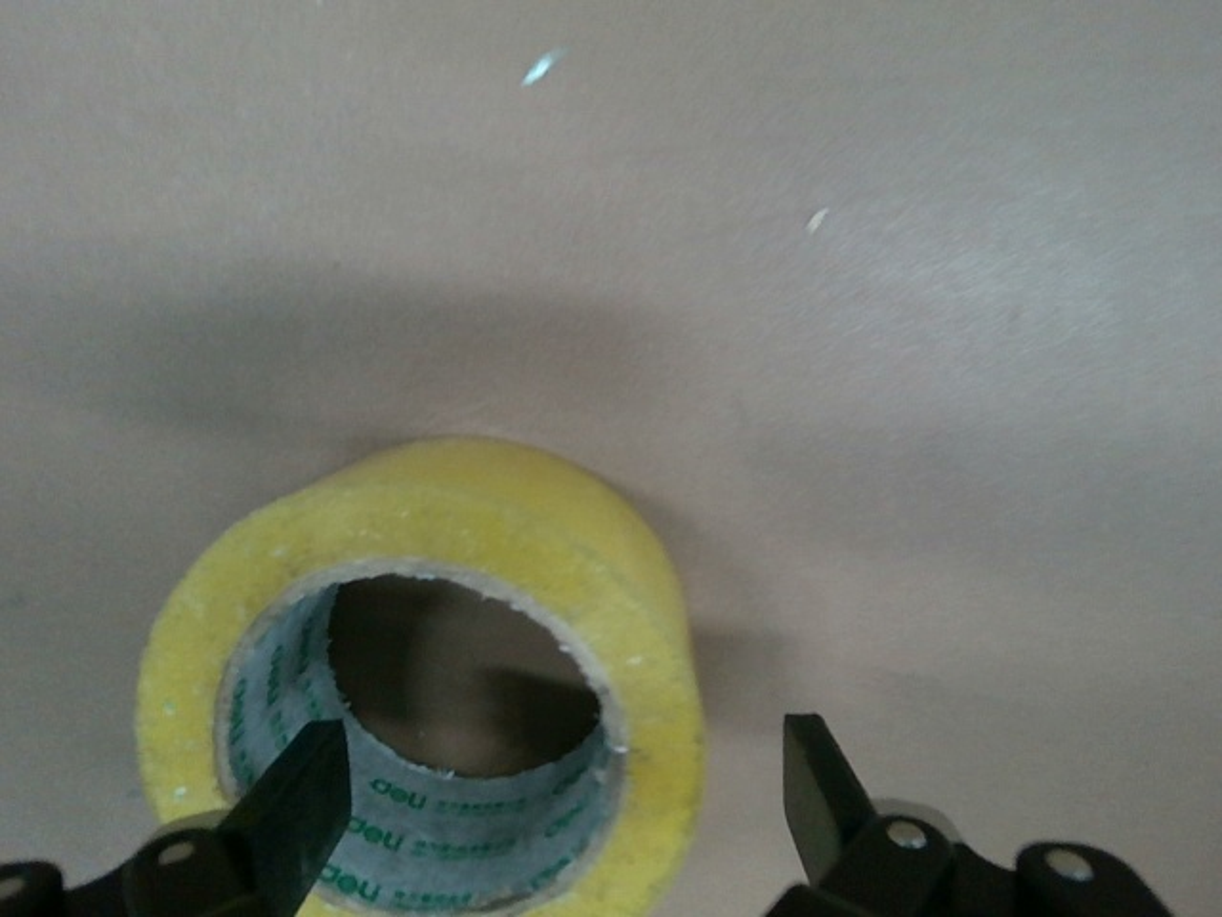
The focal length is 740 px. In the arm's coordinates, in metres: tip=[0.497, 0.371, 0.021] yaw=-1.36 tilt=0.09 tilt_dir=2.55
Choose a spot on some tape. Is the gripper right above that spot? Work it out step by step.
Tape: at (583, 831)
Going straight down, the gripper lands at: (574, 697)
Offset right in the image ≈ 0.005 m
Offset up in the image ≈ -0.010 m
Image right, in the arm's axes = (cos(yaw), sin(yaw)) = (cos(-1.36), sin(-1.36)) = (0.209, -0.978)
Image up, in the arm's axes = (-sin(yaw), cos(yaw)) = (0.978, 0.209)
Move = offset right × image right + offset up × image up = 0.005 × (0.209, -0.978) + (-0.010) × (0.978, 0.209) = (-0.009, -0.007) m
Target = tip + move = (0.497, 0.371) + (-0.009, -0.007) = (0.488, 0.364) m
Length of the move = √((-0.009)² + (-0.007)²) = 0.011 m
Lined up (within 0.02 m)? 0.011 < 0.02, so yes
